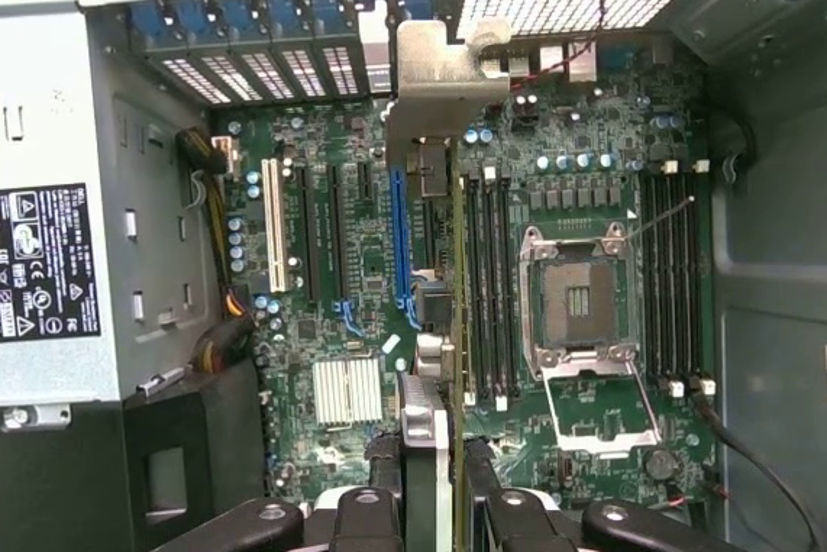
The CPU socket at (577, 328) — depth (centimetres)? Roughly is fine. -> around 38 cm
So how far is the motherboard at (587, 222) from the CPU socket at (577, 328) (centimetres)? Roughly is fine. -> around 7 cm
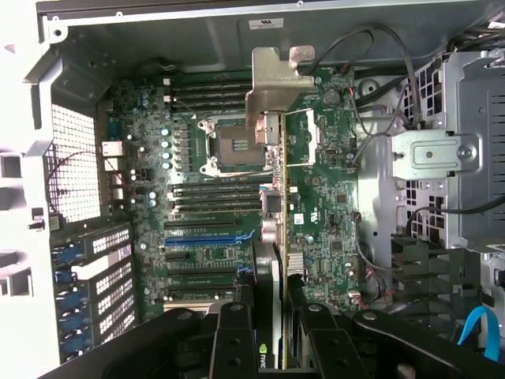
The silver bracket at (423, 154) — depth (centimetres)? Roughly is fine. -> around 30 cm
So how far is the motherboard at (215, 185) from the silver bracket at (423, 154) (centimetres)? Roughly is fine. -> around 23 cm
